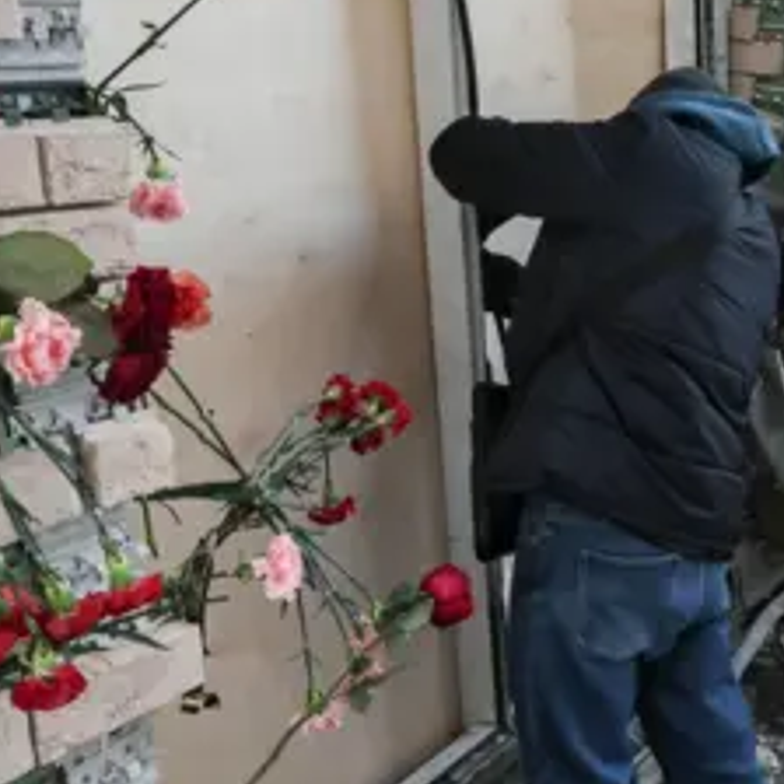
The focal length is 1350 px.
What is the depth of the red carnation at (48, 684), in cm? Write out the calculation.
Opposite edges: (11, 701), (86, 676)
Physical size ≈ 8.0 cm
Apparent size = √((86 − 11)² + (701 − 676)²) = 79 px
Distance = focal length × physical size / apparent size = 1350 × 8.0 / 79 = 136.7 cm
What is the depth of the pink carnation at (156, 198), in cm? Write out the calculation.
Opposite edges: (128, 202), (185, 202)
Physical size ≈ 6.8 cm
Apparent size = 185 − 128 = 57 px
Distance = focal length × physical size / apparent size = 1350 × 6.8 / 57 = 161.1 cm
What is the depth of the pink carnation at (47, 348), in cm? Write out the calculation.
Opposite edges: (54, 310), (19, 384)
Physical size ≈ 7.4 cm
Apparent size = √((54 − 19)² + (384 − 310)²) = 82 px
Distance = focal length × physical size / apparent size = 1350 × 7.4 / 82 = 121.8 cm
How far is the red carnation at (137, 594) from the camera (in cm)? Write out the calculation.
Opposite edges: (104, 606), (163, 583)
Physical size ≈ 7.4 cm
Apparent size = √((163 − 104)² + (606 − 583)²) = 63 px
Distance = focal length × physical size / apparent size = 1350 × 7.4 / 63 = 158.6 cm
